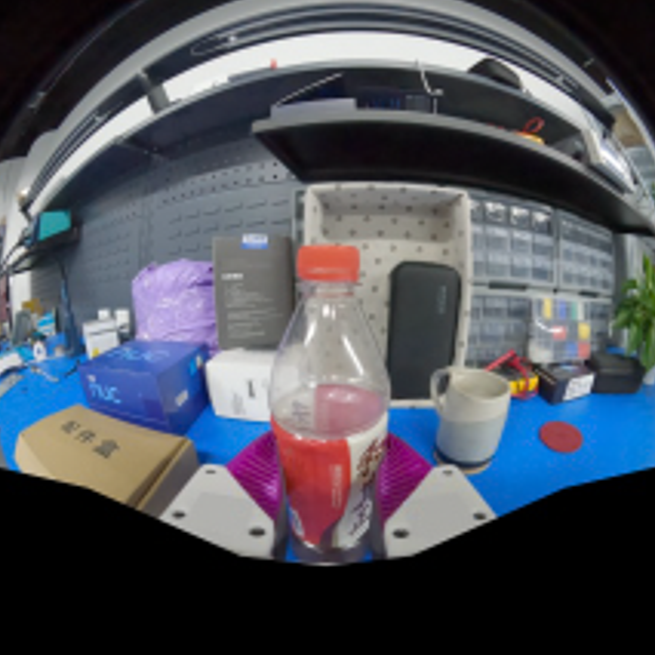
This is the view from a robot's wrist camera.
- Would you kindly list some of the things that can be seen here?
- There is a bottle with a red cap, a mug, several boxes, a purple bag, a red disc, clear storage drawers and a green plant.
- Measure how far the grey-white mug located at (x=468, y=416) and the white box located at (x=244, y=382) are from each other. Report lengths in cm.
- 29.7 centimeters
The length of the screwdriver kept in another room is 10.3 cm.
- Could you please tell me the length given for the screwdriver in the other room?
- The screwdriver's length is given as 10.3 cm.
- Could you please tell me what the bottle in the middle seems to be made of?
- The bottle seems to be made of clear plastic.
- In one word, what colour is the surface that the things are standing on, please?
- Blue
